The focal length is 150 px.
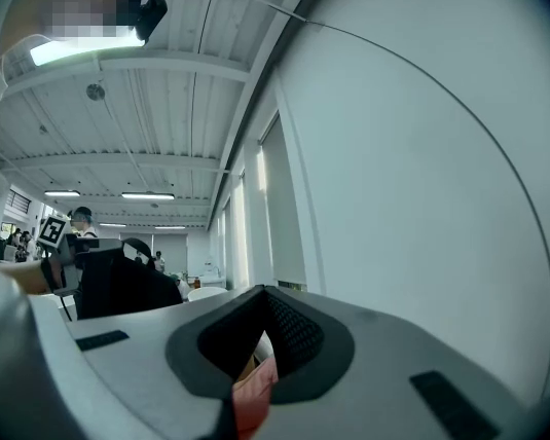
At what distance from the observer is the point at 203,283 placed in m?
3.083

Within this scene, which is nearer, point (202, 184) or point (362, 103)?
point (362, 103)

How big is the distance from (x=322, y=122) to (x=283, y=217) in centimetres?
83.9

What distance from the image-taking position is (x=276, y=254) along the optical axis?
1.485 meters

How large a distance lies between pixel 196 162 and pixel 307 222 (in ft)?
8.212

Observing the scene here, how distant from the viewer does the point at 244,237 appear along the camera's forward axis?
2455 mm

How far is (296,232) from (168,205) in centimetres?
374.4

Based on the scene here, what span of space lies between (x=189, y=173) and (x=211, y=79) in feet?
6.767

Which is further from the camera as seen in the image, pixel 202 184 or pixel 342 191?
pixel 202 184

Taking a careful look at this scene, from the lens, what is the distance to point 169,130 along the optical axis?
1.733m

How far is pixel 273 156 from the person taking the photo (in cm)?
152.9

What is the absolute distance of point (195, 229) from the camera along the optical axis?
13.418 feet

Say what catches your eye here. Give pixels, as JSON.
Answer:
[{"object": "backpack", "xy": [120, 284]}]

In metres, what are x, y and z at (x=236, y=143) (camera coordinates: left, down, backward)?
(0.594, -1.209, -2.238)

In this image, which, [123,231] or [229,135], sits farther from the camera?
[123,231]

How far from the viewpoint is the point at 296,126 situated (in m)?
0.865

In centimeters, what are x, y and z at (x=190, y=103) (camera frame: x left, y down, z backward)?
(99.8, -139.2, -142.0)

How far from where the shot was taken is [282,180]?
137.9cm
